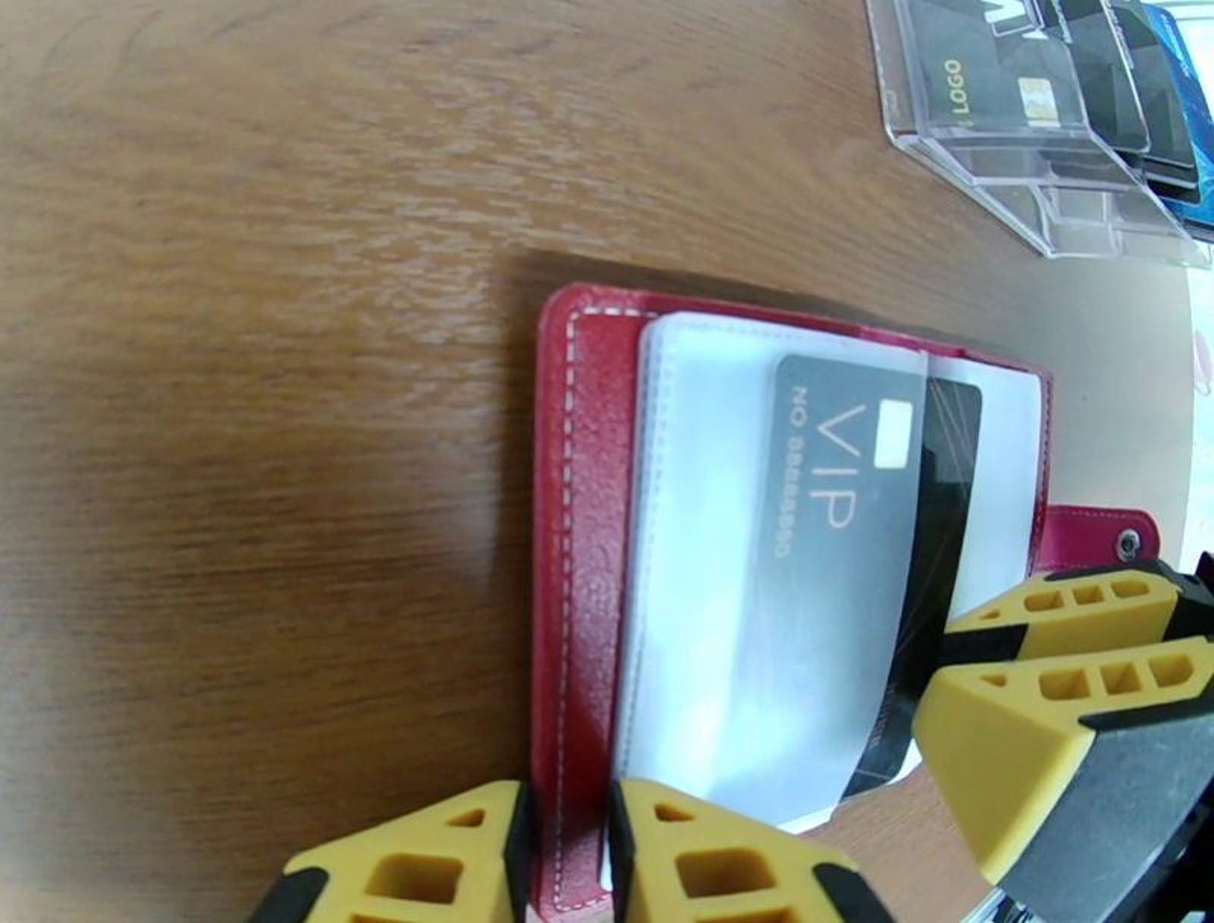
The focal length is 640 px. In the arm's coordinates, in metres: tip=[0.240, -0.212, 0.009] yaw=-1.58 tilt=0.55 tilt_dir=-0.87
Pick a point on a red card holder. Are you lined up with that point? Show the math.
Red card holder: at (584, 500)
Going straight down, the gripper lands at: (587, 779)
Gap right in the image ≈ -0.005 m
Gap up in the image ≈ 0.046 m
Image right, in the arm's axes = (cos(yaw), sin(yaw)) = (cos(-1.58), sin(-1.58)) = (-0.009, -1.000)
Image up, in the arm's axes = (-sin(yaw), cos(yaw)) = (1.000, -0.009)
Move = gap right * image right + gap up * image up = -0.005 * (-0.009, -1.000) + 0.046 * (1.000, -0.009) = (0.046, 0.005) m
New position = tip + move = (0.240, -0.212) + (0.046, 0.005) = (0.286, -0.207) m
Distance to move = sqrt(0.046^2 + 0.005^2) = 0.046 m
Lined up (within 0.02 m)? 0.046 >= 0.02, so no
